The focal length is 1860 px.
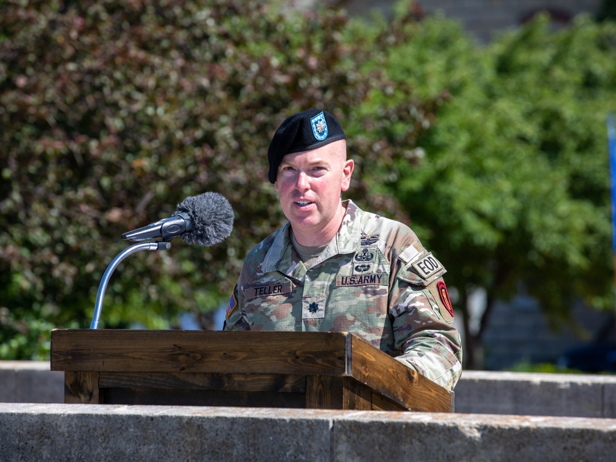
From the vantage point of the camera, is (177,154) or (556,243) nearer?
(177,154)

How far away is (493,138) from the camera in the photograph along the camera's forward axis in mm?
35239

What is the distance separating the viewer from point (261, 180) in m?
18.2

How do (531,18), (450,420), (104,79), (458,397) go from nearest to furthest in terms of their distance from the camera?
(450,420)
(458,397)
(104,79)
(531,18)

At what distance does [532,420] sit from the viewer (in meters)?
5.12

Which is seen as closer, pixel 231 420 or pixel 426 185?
pixel 231 420

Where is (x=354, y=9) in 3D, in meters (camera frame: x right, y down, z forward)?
(1.33, -6.37, 53.31)

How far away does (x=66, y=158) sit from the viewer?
705 inches

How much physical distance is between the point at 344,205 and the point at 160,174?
31.3 feet

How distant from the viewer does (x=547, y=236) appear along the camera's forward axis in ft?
116

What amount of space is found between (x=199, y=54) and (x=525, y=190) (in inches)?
666

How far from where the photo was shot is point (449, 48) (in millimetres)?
38522

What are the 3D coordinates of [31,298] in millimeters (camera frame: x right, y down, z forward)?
(-2657, 646, 17837)

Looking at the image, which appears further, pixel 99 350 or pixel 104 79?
pixel 104 79

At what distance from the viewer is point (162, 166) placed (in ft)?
57.0

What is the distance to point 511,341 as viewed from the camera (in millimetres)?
54606

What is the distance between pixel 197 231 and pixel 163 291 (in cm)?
1238

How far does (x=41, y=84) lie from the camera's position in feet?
52.3

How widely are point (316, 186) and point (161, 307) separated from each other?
45.7 feet

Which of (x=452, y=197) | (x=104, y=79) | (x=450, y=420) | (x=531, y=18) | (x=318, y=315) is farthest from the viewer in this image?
(x=531, y=18)

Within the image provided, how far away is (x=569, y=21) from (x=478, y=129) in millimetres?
20559

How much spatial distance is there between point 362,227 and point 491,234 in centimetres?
2706

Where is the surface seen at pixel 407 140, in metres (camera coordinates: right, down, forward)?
(1.06, -0.97, 19.89)
